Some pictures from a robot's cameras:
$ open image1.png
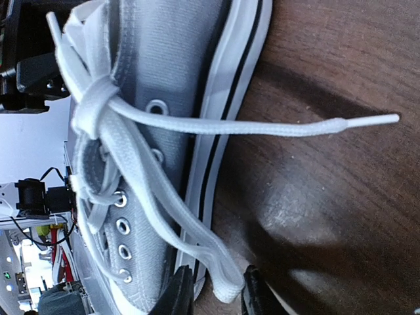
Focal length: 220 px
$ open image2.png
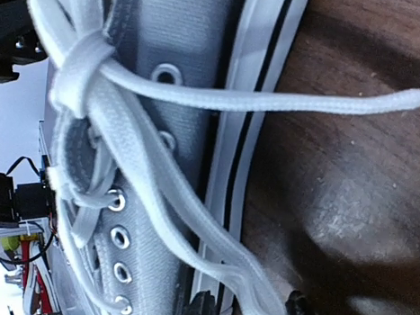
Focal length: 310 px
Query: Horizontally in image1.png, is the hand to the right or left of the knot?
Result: Right.
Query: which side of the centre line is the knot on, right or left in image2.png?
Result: Left.
